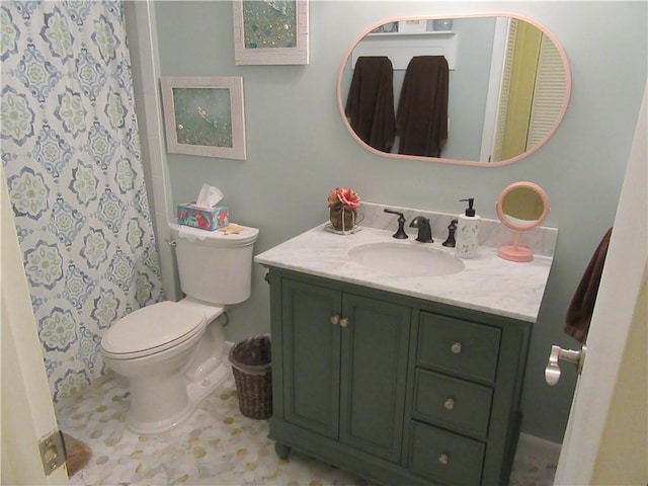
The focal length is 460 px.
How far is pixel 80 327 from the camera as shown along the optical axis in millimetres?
2195

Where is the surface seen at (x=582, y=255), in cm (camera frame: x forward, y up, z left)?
(165, -5, -92)

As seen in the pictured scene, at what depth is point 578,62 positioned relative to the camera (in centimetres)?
150

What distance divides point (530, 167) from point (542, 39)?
1.37ft

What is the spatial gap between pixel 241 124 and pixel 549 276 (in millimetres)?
1465

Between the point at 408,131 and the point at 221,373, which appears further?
the point at 221,373

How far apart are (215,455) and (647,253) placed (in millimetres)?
1850

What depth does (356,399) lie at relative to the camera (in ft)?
5.34

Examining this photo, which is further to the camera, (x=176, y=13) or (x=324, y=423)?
(x=176, y=13)

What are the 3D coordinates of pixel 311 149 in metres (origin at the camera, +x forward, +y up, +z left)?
(2.04, 0.41, 0.06)

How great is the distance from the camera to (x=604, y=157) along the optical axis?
5.04 feet

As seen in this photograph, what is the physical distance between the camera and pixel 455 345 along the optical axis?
1378 millimetres

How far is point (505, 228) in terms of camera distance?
1725 mm

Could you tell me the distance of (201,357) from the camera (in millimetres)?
2420

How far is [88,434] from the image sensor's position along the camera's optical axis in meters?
2.01

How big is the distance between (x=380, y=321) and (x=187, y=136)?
4.68ft

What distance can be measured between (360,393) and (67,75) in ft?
5.87

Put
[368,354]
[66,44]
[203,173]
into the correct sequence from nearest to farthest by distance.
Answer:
[368,354]
[66,44]
[203,173]

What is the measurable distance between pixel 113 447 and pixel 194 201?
1.20 meters

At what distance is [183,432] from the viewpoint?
2037mm

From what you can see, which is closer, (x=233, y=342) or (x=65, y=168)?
(x=65, y=168)

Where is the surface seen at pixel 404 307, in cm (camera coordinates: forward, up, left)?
(144, -20, -25)

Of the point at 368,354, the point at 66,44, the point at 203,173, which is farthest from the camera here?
the point at 203,173
